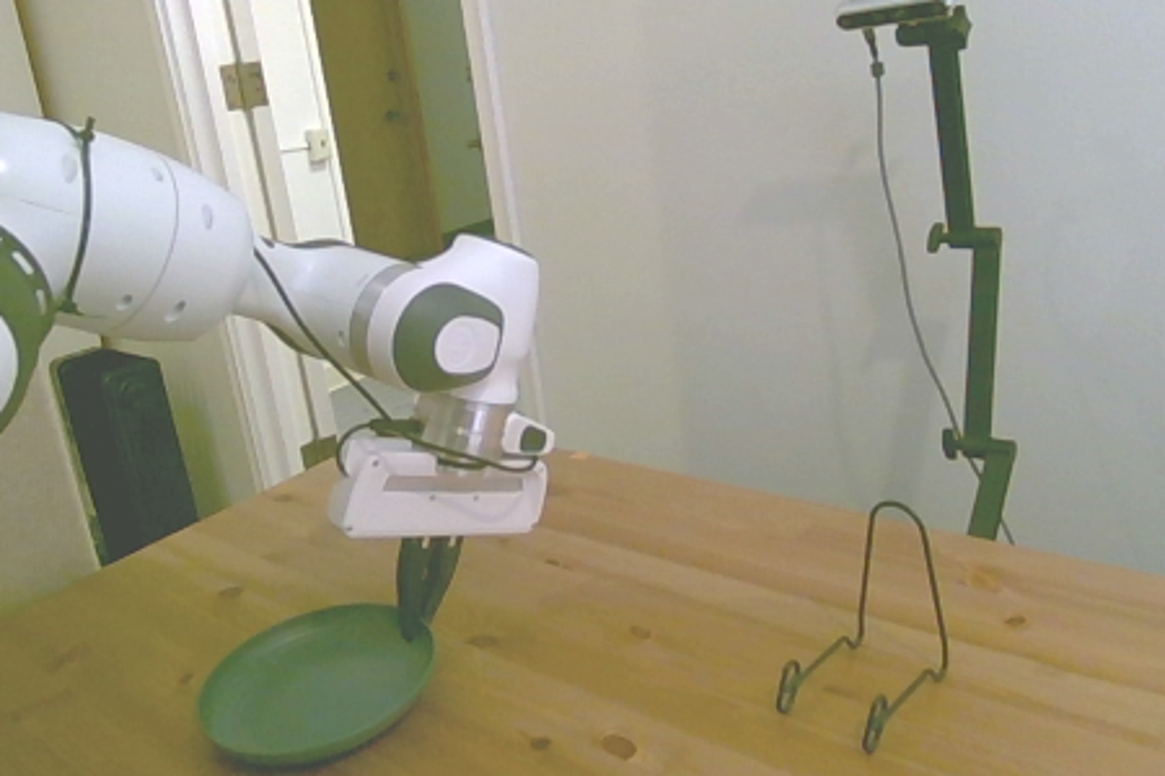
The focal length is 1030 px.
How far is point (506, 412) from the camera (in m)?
0.846
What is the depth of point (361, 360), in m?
0.767
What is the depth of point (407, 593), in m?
0.872
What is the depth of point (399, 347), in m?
0.739
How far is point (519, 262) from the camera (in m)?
0.826
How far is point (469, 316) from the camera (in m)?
0.765
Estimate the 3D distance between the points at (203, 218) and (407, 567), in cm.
41.0
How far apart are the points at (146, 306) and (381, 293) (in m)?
0.220
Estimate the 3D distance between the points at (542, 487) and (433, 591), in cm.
12.9
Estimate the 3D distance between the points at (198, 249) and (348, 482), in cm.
29.8
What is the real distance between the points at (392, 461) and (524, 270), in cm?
18.6
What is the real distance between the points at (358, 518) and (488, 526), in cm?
12.9
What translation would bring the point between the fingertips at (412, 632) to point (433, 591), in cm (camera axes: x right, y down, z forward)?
1.9, -3.8, -0.9
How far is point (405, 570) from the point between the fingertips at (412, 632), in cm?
5.9
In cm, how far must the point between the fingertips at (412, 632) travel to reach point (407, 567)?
6.3
